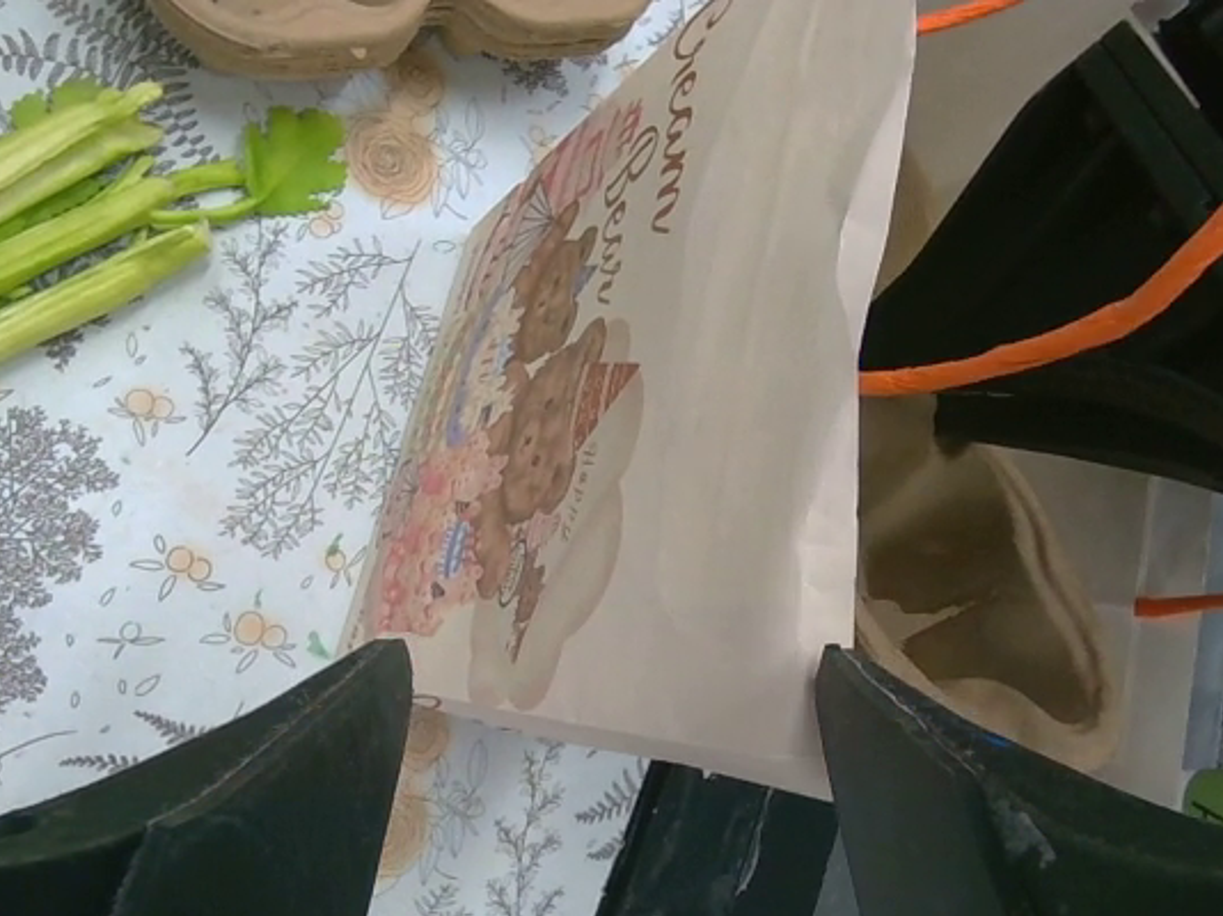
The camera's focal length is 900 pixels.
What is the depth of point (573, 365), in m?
0.238
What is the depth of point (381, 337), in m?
0.387
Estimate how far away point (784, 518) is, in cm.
15.6
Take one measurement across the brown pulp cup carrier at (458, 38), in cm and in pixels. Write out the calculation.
True size ≈ 18.1 cm
Edges: (177, 38), (619, 38)
Size in pixels = 619 - 177 = 442 px
